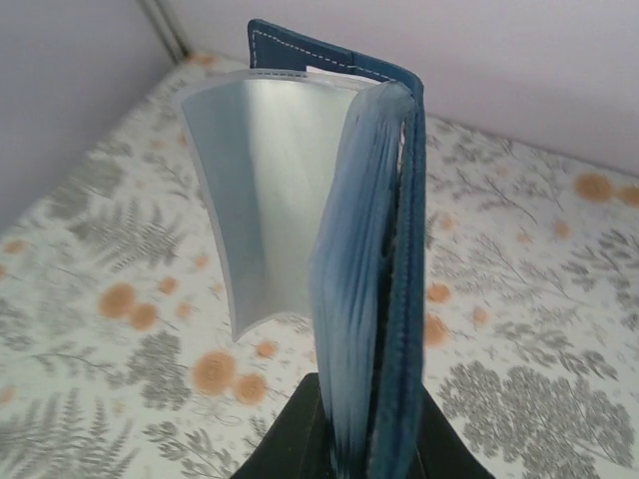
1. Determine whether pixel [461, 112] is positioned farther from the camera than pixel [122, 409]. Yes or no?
yes
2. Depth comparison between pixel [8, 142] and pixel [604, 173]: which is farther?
pixel [8, 142]
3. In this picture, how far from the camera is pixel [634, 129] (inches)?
15.6 inches
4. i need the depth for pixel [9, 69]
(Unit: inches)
21.1 inches
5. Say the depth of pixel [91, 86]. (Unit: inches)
24.4 inches
